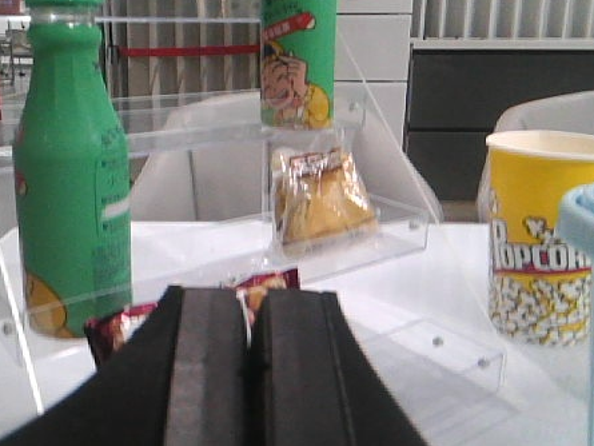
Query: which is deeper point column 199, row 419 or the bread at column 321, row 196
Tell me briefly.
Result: Farther: the bread at column 321, row 196
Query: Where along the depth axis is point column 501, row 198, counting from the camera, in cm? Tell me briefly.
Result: That's 59.9 cm.
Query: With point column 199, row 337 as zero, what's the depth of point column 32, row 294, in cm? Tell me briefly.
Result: 28.1 cm more distance.
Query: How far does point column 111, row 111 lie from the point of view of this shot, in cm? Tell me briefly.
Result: It's 37.5 cm away.
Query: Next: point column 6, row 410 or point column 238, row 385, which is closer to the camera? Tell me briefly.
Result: Point column 238, row 385 is nearer.
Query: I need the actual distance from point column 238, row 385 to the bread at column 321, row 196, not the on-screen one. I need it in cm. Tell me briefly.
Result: They're about 42.5 cm apart.
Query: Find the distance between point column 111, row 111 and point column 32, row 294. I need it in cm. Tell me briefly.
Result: Best guess: 11.7 cm.
